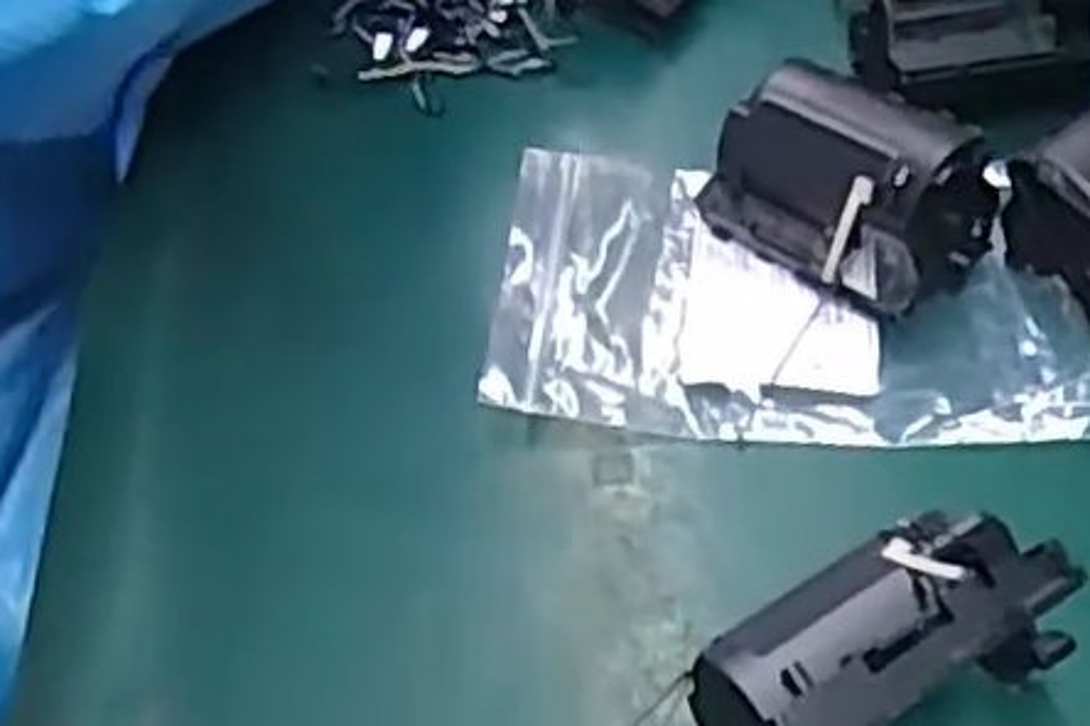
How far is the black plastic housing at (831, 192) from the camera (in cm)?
41.0
